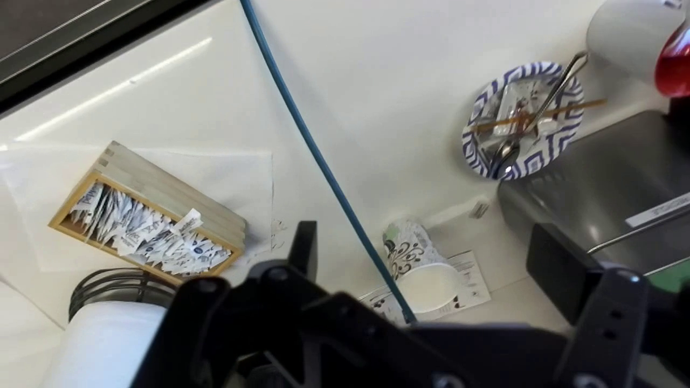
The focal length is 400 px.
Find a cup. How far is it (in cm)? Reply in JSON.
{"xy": [422, 272], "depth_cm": 47.0}
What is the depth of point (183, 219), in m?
0.421
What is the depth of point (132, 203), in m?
0.402
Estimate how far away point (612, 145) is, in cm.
51.2
